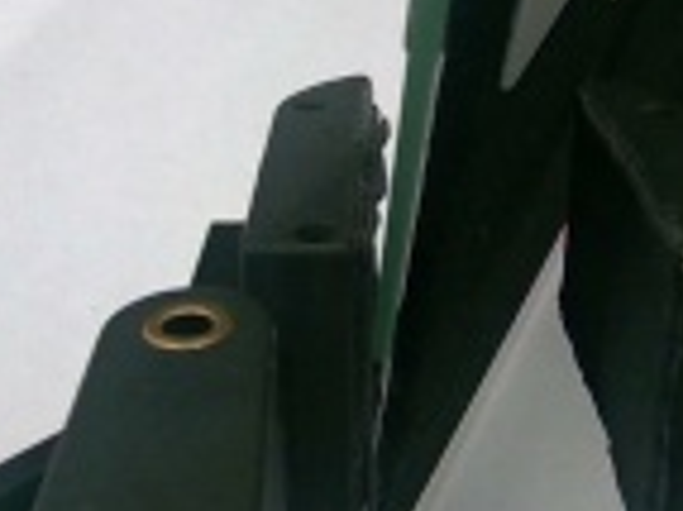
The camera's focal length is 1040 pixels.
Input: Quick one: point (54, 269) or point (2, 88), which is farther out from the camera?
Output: point (2, 88)
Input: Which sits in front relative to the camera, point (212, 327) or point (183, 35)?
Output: point (212, 327)
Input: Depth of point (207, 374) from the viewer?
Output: approximately 7.3 centimeters
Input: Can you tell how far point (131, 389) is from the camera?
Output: approximately 7.1 centimeters
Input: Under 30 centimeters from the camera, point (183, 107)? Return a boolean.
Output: true
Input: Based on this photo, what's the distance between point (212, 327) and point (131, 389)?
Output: approximately 0.9 centimeters
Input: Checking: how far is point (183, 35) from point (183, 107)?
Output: approximately 2.8 centimeters
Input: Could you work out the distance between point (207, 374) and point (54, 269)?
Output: approximately 16.4 centimeters
